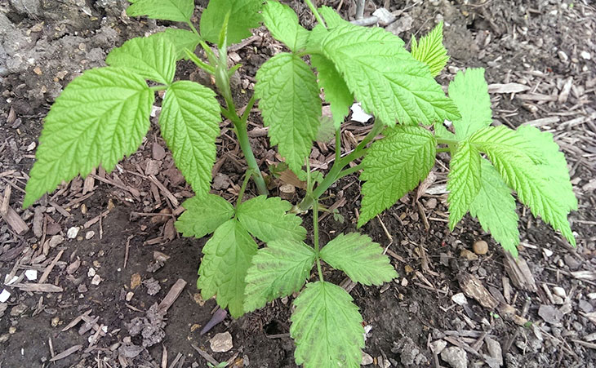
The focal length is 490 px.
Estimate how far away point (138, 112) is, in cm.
21.8
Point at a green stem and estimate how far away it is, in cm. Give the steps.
Pixel: (317, 237)
Opposite edges: (314, 200), (319, 279)
Span in pixels = sqrt((319 - 314)^2 + (279 - 200)^2) = 79 px
Actual span: about 4.8 cm
Distance = focal length * actual span / span in pixels = 490 * 4.8 / 79 = 29.8 cm
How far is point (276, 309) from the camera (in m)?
0.318
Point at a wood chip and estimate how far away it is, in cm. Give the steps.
Pixel: (38, 288)
Opposite edges: (11, 285), (63, 290)
Span in pixels = sqrt((63 - 11)^2 + (290 - 285)^2) = 52 px
Actual span: about 3.3 cm
Distance = focal length * actual span / span in pixels = 490 * 3.3 / 52 = 31.1 cm
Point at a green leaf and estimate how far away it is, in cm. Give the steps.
Pixel: (90, 127)
Opposite edges: (23, 204), (140, 77)
Span in pixels = sqrt((140 - 23)^2 + (204 - 77)^2) = 173 px
Actual span: about 7.4 cm
Distance = focal length * actual span / span in pixels = 490 * 7.4 / 173 = 21.0 cm
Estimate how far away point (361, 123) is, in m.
0.400
